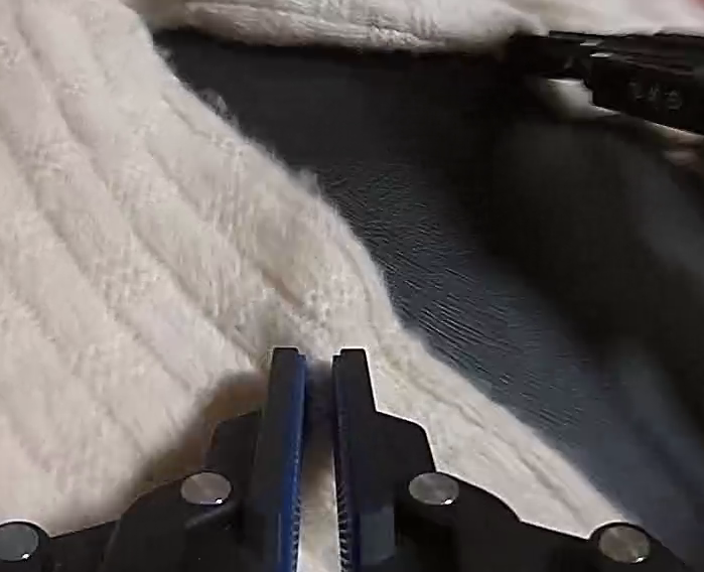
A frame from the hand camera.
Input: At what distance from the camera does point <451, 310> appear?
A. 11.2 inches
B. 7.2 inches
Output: B
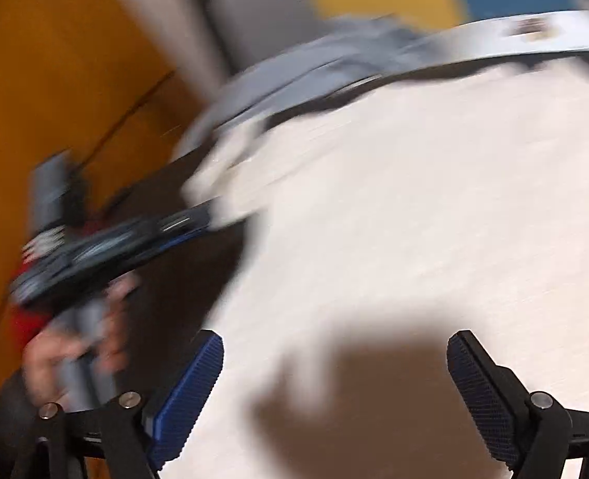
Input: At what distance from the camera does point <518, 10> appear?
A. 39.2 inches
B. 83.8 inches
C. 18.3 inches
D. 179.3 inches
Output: C
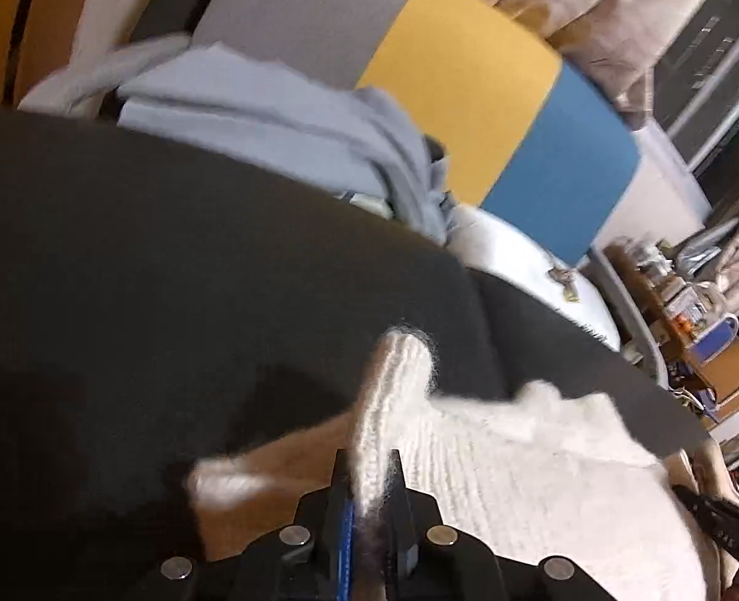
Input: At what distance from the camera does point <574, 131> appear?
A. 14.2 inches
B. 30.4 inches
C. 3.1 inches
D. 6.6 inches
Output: B
